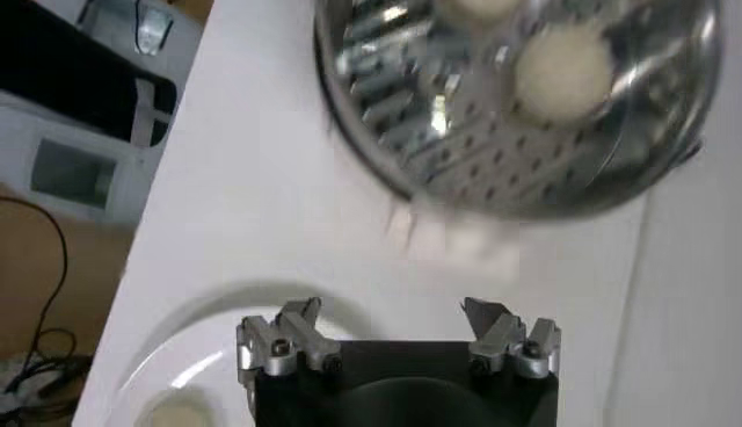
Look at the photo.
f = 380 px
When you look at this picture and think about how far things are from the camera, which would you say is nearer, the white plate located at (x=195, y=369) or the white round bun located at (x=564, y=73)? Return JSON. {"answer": "white round bun"}
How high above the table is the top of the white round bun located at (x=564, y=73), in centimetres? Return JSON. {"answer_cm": 19.5}
